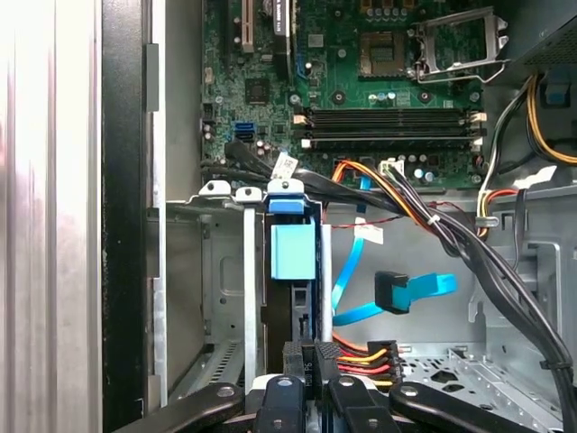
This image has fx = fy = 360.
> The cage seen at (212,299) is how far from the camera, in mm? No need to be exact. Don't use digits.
Three hundred twenty-five millimetres
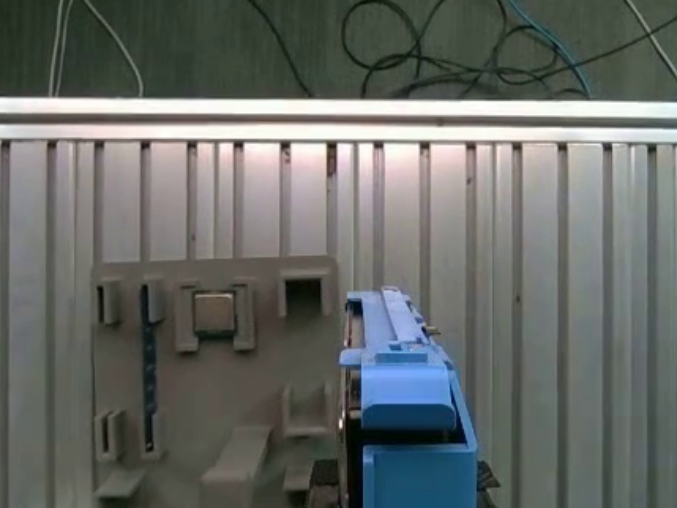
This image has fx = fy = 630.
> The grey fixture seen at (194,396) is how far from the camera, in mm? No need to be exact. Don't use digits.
Five hundred thirty millimetres
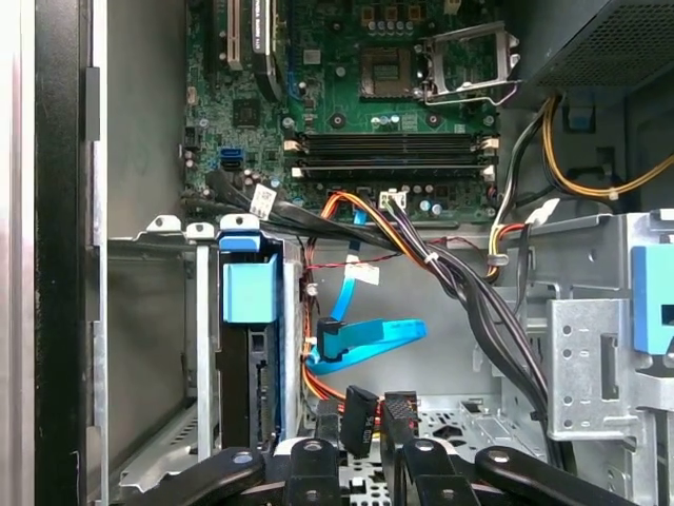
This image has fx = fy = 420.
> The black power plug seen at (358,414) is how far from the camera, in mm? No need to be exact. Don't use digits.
One hundred sixty-four millimetres
